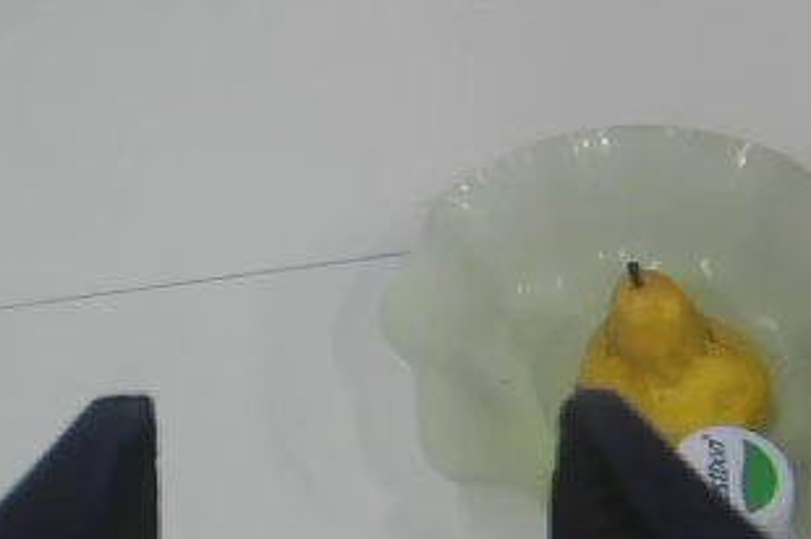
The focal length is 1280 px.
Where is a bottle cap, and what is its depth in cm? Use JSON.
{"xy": [741, 474], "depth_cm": 33.8}
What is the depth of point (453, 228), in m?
0.589
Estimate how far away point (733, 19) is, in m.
0.728
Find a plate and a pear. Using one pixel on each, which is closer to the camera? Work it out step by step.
Plate: pixel (537, 265), depth ≈ 60.4 cm
Pear: pixel (652, 349), depth ≈ 49.4 cm
Comparison: 49.4 < 60.4
Closer to the camera: pear
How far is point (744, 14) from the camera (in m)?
0.730
